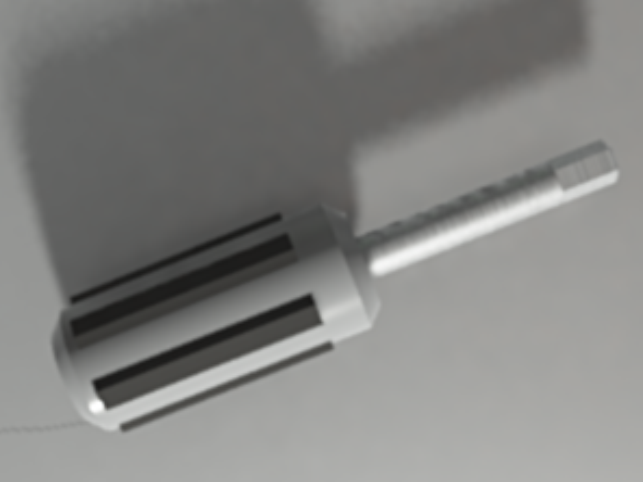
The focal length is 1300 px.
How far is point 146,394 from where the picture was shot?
213 millimetres

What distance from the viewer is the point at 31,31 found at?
0.232m

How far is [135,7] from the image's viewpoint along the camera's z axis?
0.232 metres

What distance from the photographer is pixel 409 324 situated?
23.6cm

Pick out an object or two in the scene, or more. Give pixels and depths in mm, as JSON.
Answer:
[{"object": "screwdriver", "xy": [270, 294], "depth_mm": 211}]

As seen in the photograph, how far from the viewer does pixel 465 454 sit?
0.237 m

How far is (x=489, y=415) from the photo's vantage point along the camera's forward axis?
0.237 meters
